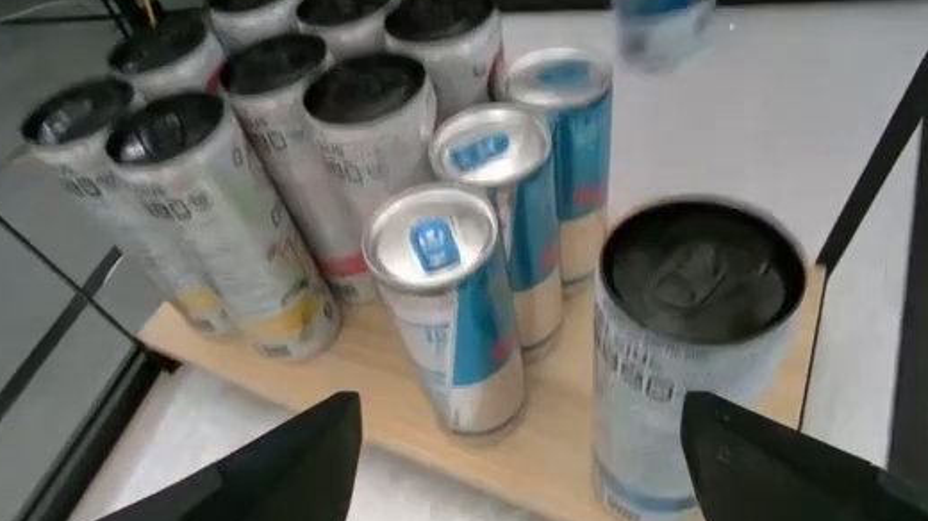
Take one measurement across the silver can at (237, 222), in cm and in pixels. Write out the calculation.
Physical size ≈ 15.6 cm
Edge pixels: (146, 108), (331, 340)
Apparent size = √((331 − 146)² + (340 − 108)²) = 297 px
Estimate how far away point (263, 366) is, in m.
0.359
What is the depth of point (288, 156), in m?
0.276
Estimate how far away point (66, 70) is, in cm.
266.0
